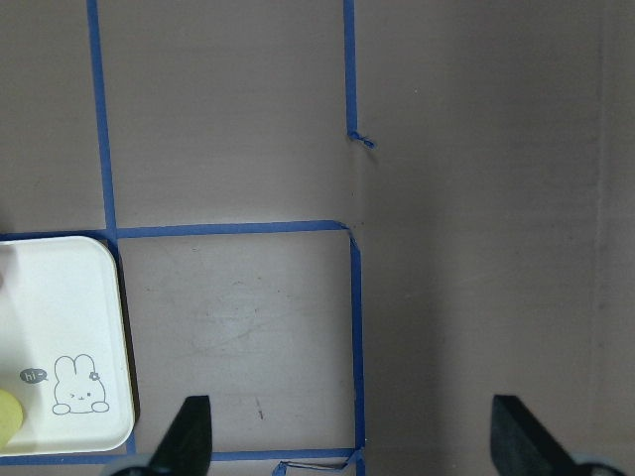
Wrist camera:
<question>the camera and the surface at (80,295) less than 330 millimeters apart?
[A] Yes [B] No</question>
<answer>B</answer>
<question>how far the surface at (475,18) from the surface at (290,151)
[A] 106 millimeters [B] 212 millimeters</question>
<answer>B</answer>
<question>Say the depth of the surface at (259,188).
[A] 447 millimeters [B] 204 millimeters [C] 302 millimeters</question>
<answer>A</answer>
